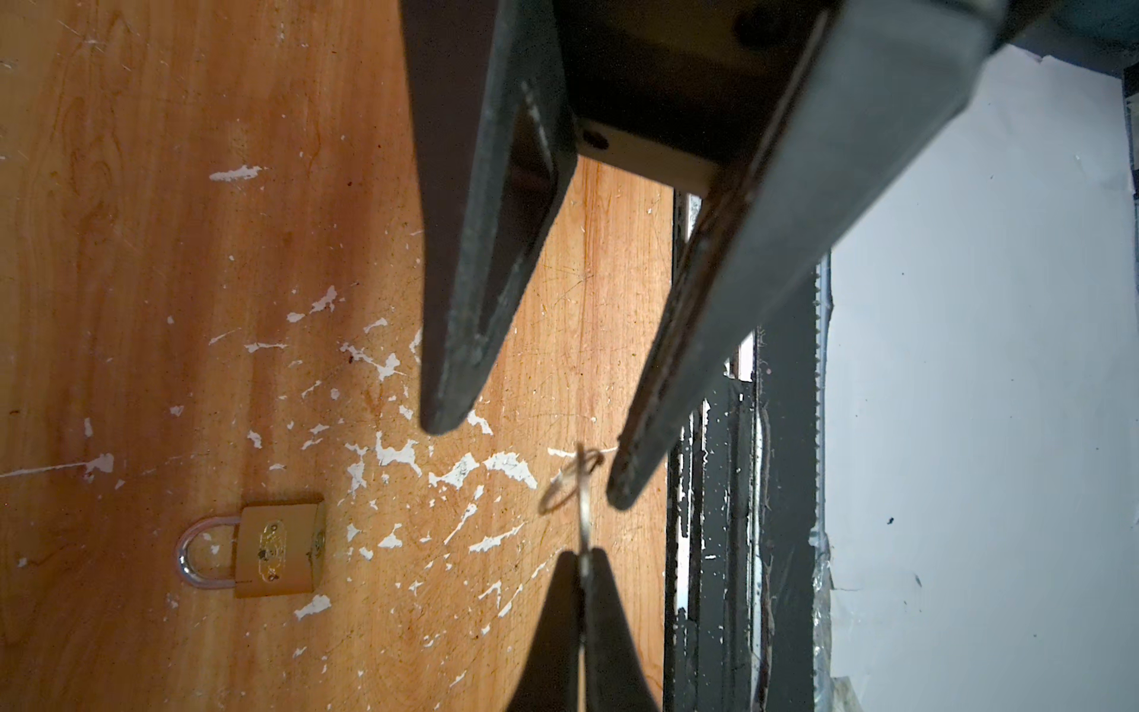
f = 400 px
Guess how far the padlock at <279, 562> is from the lens. I need it in metres. -> 0.227 m
What would the padlock at <279, 562> measure tip to tip? I need it in metres. -> 0.082 m
